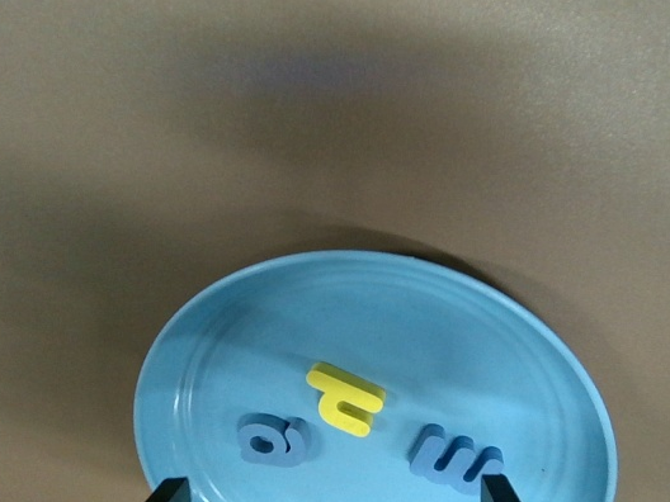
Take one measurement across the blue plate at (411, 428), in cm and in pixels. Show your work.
Physical span ≈ 18.8 cm
Opposite edges: (136, 428), (610, 428)
Span in pixels = 610 − 136 = 474 px
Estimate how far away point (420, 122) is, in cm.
16.5
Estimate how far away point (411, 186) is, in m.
0.174
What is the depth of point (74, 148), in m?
0.188
